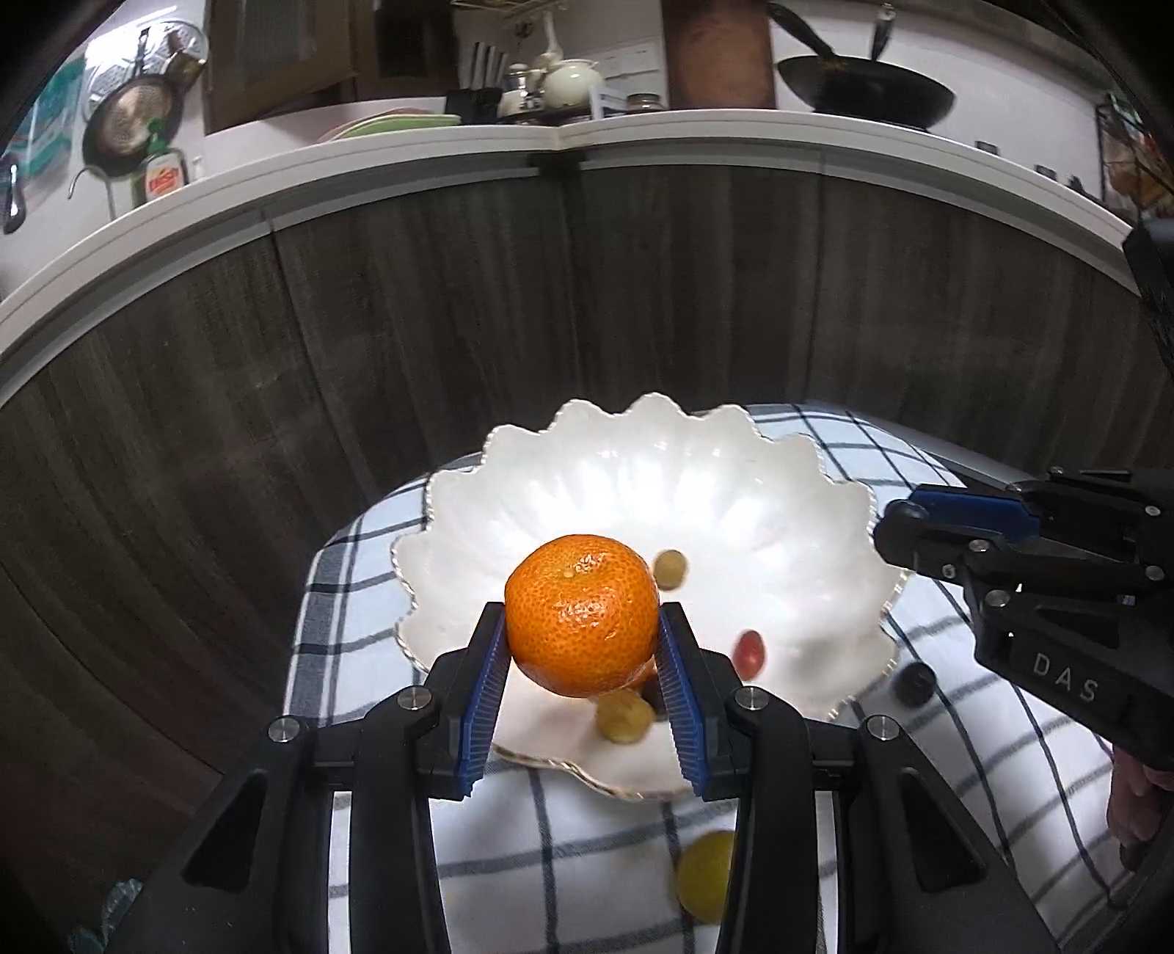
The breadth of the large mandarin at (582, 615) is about 1.5 inches.
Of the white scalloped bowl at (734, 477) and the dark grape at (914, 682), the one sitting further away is the white scalloped bowl.
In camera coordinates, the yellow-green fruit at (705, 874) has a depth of 4.8 inches.
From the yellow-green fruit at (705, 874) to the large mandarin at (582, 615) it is 4.9 inches.
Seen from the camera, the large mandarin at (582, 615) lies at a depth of 4.1 inches.
